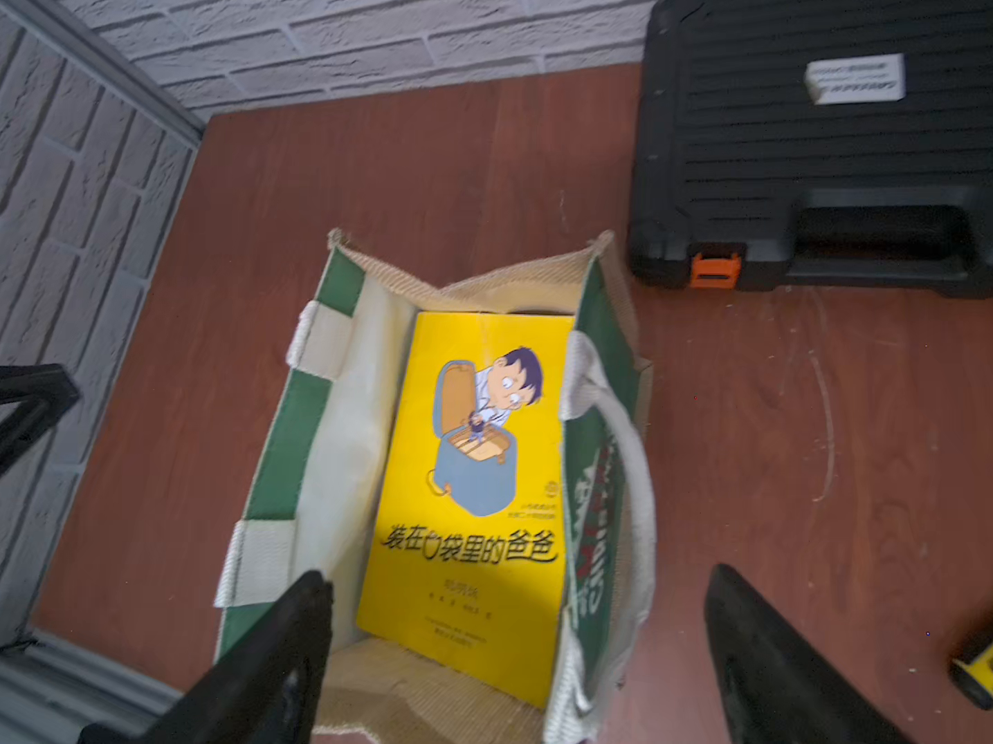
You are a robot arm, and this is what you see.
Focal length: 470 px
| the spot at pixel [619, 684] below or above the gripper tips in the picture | below |
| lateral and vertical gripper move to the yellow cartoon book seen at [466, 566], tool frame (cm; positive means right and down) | [-4, 16] |
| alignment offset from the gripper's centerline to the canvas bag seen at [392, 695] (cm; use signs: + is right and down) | [-7, 17] |
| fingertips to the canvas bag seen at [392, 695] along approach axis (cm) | 7 |
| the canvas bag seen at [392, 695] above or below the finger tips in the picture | below |
